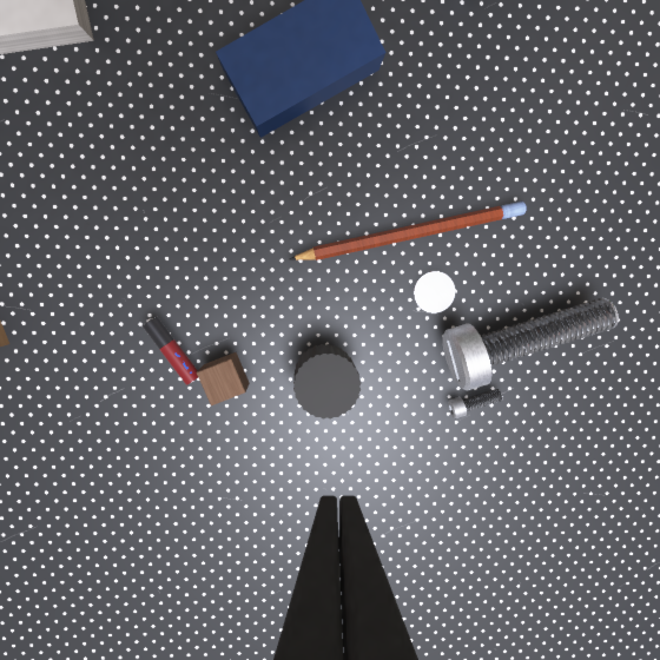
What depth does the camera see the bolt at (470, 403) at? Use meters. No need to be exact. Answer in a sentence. The bolt at (470, 403) lies at roughly 0.29m from the camera.
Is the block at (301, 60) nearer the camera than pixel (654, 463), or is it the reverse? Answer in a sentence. Comparing the block at (301, 60) and pixel (654, 463), the smaller distance from the camera belongs to the block at (301, 60).
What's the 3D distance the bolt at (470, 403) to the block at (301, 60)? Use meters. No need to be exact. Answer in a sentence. The block at (301, 60) lies at a distance from the bolt at (470, 403) of about 0.22m.
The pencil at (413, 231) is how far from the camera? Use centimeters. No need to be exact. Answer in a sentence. The pencil at (413, 231) is at a depth of 27cm.
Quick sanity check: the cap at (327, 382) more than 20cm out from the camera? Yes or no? Yes
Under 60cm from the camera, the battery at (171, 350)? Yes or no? Yes
